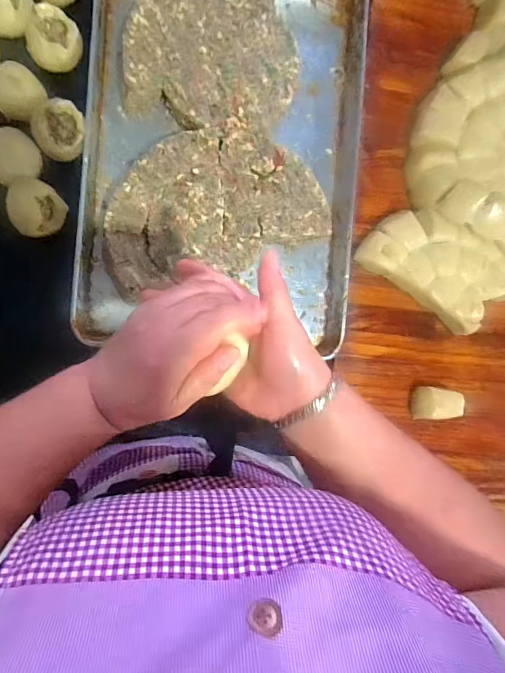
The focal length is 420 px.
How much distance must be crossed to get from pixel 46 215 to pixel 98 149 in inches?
5.30

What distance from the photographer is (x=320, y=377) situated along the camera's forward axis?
33.2cm

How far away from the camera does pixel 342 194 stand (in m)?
0.669

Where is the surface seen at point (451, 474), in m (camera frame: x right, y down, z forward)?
(0.151, 0.106, 0.341)

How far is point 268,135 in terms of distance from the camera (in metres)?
0.633

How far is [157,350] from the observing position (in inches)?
10.77

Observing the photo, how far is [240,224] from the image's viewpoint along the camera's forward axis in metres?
0.611

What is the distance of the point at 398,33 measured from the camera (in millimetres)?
699

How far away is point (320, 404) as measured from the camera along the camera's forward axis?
13.05 inches

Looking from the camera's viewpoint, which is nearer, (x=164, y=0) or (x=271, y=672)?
(x=271, y=672)

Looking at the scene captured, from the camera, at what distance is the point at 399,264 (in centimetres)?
63.2

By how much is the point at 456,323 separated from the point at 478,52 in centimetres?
41.6

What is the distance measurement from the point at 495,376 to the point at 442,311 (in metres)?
0.164

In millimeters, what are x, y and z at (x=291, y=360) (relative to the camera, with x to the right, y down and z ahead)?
(28, 18, 325)

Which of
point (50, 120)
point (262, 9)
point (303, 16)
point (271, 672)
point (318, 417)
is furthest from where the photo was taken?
point (303, 16)

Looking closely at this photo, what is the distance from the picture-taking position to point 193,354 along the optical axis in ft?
0.905

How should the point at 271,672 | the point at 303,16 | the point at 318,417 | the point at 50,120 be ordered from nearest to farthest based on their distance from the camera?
the point at 271,672 → the point at 318,417 → the point at 50,120 → the point at 303,16

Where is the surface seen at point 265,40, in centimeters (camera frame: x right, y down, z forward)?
(1.5, -43.3, 61.7)

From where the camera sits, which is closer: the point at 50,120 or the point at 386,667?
the point at 386,667

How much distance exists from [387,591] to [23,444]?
243 mm

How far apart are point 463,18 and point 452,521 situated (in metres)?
0.788

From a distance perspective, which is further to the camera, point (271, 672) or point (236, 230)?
point (236, 230)

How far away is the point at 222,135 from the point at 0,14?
347mm
